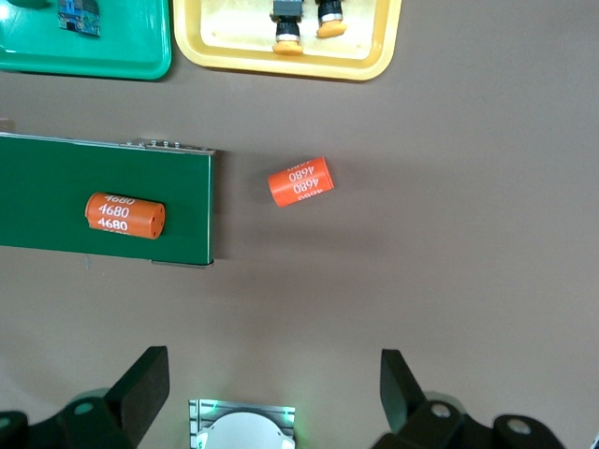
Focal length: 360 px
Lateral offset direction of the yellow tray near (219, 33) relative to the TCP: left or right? left
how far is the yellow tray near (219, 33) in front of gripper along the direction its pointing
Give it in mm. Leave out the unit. 326
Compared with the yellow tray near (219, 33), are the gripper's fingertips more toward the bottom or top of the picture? bottom
